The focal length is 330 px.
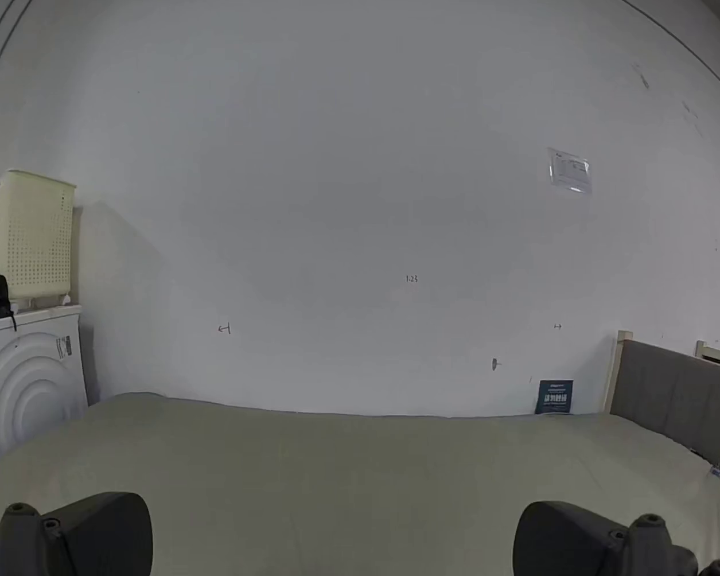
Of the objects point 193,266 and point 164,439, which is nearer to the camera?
point 164,439

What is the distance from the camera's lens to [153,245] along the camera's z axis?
1057mm

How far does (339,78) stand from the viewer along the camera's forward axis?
3.567ft

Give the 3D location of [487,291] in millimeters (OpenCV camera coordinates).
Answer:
(454, 0, 1115)

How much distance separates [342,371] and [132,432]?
70.4 cm

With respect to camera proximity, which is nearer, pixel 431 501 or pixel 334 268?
pixel 431 501

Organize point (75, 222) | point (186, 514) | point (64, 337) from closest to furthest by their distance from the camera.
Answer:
point (186, 514) < point (64, 337) < point (75, 222)

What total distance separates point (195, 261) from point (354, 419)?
778 millimetres

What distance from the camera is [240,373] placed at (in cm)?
106.8

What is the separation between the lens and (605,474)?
0.584m

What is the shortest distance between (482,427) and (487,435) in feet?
0.181

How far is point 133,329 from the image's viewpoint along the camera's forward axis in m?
1.051

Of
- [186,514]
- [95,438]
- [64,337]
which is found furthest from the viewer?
[64,337]

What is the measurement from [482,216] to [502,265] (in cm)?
18.8

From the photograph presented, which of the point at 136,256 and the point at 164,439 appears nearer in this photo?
the point at 164,439

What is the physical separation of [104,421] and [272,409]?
0.586m

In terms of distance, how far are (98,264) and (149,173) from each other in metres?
0.419

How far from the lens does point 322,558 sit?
37.3cm

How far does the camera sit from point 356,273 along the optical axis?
109.0 cm

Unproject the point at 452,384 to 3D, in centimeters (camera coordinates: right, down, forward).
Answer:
(33.9, 33.8, 110.6)

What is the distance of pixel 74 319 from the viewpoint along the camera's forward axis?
0.903 m

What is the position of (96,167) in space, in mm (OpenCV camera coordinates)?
(-1088, -577, 1040)

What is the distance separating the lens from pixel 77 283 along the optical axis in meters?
1.035
